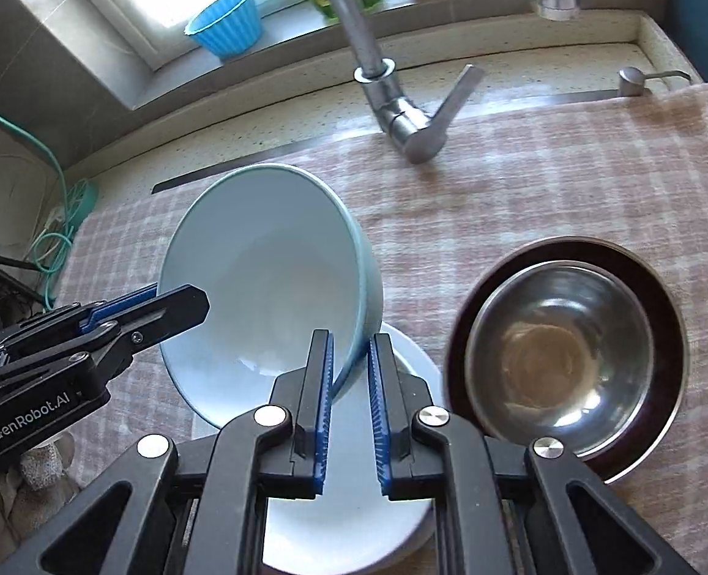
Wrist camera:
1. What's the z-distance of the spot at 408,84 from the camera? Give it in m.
0.414 meters from the camera.
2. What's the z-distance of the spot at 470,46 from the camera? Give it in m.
I'd say 0.378 meters.
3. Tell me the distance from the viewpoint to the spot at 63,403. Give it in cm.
I'd say 9.1 centimeters.
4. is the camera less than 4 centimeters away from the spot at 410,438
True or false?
false
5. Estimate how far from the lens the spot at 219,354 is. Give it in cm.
Maybe 17.0 centimeters.
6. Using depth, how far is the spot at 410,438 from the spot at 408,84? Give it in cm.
Roughly 44.2 centimeters in a straight line.
